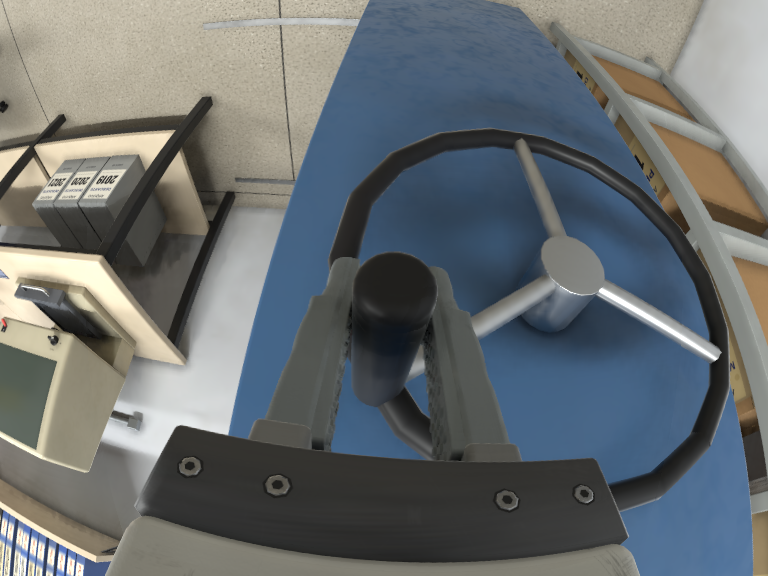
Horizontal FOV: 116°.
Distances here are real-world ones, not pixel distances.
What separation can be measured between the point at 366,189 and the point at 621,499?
9.52 inches

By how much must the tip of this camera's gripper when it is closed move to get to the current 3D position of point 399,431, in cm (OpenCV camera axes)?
(0.5, 7.0, -0.1)

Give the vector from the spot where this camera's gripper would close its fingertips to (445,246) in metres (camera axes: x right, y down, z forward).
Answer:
(0.046, -0.029, 0.129)

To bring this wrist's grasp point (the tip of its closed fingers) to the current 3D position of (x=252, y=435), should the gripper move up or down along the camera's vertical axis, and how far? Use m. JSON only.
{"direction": "down", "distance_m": 0.034}

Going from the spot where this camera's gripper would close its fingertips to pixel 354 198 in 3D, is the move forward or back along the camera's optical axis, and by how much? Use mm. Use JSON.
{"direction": "forward", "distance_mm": 76}

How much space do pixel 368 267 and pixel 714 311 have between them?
290 mm

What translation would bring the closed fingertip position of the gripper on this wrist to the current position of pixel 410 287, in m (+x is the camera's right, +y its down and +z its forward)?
(0.005, 0.004, -0.059)

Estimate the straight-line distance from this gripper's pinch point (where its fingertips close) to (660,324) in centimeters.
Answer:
19.6

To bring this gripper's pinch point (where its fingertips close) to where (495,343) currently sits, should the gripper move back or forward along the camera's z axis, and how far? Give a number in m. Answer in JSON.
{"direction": "forward", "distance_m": 0.084}

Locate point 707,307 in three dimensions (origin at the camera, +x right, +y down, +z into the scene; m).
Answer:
(0.262, 0.016, 0.229)

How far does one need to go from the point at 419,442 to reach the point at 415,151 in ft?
0.69

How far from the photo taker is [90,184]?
3.365ft

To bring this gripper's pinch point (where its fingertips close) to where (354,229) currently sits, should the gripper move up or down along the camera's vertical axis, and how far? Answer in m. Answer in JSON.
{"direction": "up", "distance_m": 0.032}

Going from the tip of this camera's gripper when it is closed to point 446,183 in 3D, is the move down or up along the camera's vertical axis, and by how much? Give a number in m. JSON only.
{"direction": "up", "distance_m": 0.093}

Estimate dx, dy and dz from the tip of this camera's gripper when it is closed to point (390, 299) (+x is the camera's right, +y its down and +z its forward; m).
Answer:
(-0.001, 0.007, -0.062)

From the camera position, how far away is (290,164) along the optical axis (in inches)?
57.31

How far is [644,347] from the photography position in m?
0.26

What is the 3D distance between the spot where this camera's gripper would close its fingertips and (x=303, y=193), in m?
0.18

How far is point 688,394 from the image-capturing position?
0.775 ft

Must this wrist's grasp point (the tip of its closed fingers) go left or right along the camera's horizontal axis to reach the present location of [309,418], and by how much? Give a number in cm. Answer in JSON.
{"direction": "left", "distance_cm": 1.9}
